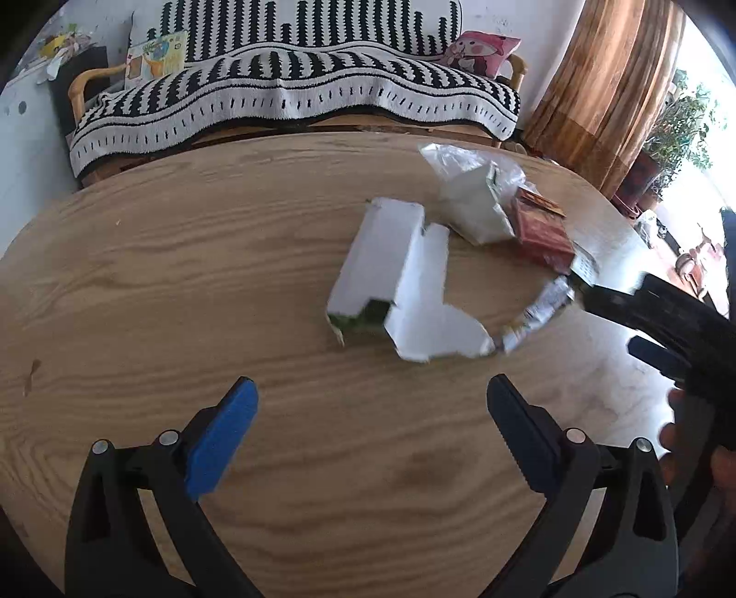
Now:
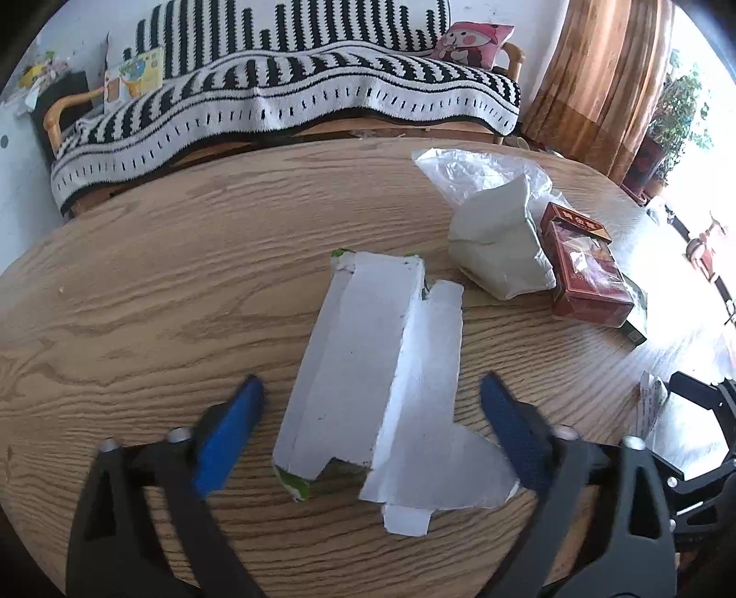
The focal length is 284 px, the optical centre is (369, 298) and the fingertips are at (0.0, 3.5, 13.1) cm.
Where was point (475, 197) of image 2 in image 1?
[458, 174]
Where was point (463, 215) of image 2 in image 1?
[450, 185]
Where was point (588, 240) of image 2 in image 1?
[545, 213]
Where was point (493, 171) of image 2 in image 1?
[477, 162]
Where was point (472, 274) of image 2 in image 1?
[455, 226]
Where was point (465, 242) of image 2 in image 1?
[449, 201]
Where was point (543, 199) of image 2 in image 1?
[514, 185]
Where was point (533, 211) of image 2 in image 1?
[503, 190]
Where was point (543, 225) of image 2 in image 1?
[512, 202]
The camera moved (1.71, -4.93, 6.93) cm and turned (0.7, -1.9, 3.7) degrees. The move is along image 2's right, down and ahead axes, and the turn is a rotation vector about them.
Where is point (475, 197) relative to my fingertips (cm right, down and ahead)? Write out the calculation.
Match in image 1: (458, 174)
Lens distortion: too large to triangulate
Estimated depth ≈ 13.6 cm
Right of the camera ≈ 5.6 cm
Down from the camera ≈ -5.3 cm
From the fingertips = (right, down, depth) − fingertips = (5.6, -5.3, 13.6) − (0.0, 3.5, 13.1) = (5.6, -8.8, 0.5) cm
Would the fingertips close on that exact spot? no
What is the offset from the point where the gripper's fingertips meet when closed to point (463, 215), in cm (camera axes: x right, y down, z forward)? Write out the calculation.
Match in image 1: (450, 185)
Lens distortion: too large to triangulate
Estimated depth ≈ 14.0 cm
Right of the camera ≈ 5.0 cm
Down from the camera ≈ -4.4 cm
From the fingertips = (right, down, depth) − fingertips = (5.0, -4.4, 14.0) − (0.0, 3.5, 13.1) = (5.0, -7.9, 0.9) cm
Would the fingertips close on that exact spot? no
